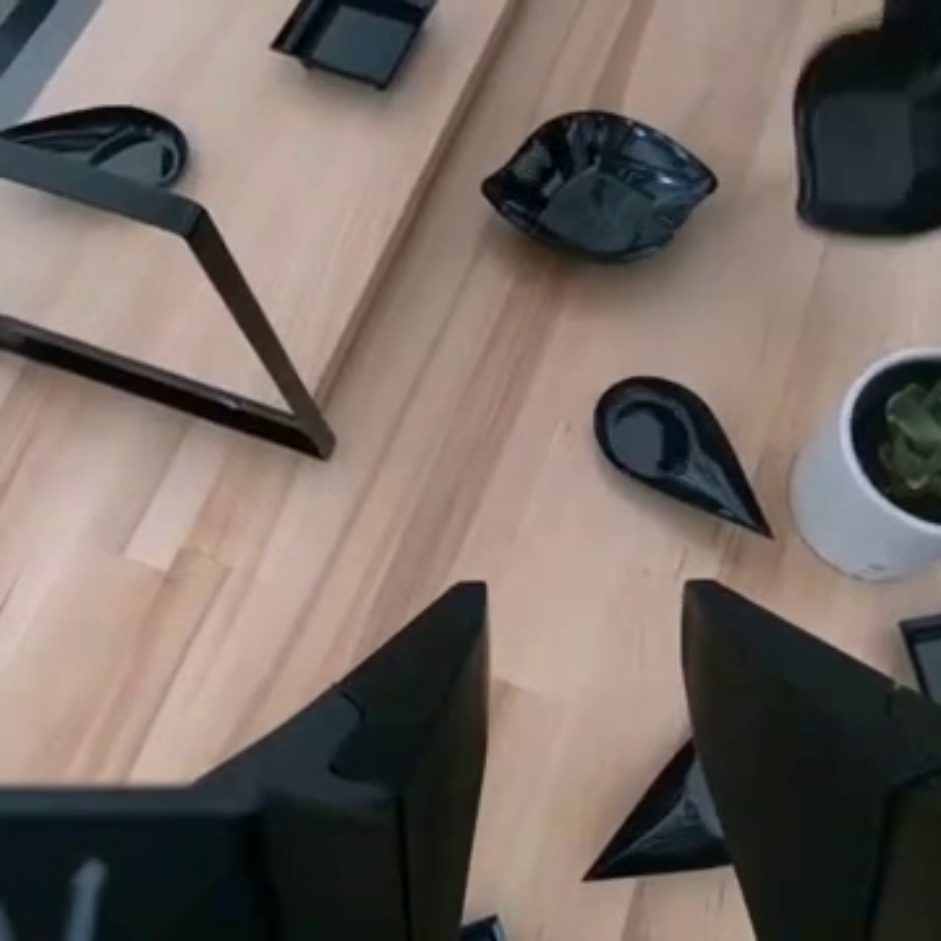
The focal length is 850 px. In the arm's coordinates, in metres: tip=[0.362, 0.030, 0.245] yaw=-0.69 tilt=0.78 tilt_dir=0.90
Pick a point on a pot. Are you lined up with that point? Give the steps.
Pot: at (863, 534)
Where the gripper would land if lowered straight down: (553, 787)
Offset right in the picture ~ 0.121 m
Offset up in the picture ~ 0.086 m
Picture right, in the arm's axes = (cos(yaw), sin(yaw)) = (cos(-0.69), sin(-0.69)) = (0.771, -0.637)
Picture up, in the arm's axes = (-sin(yaw), cos(yaw)) = (0.637, 0.771)
Move = offset right * picture right + offset up * picture up = 0.121 * (0.771, -0.637) + 0.086 * (0.637, 0.771) = (0.148, -0.011) m
Goal = tip + move = (0.362, 0.030) + (0.148, -0.011) = (0.510, 0.019) m
Distance to move = sqrt(0.148**2 + (-0.011)**2) = 0.148 m
Lined up (within 0.02 m)? 0.148 >= 0.02, so no
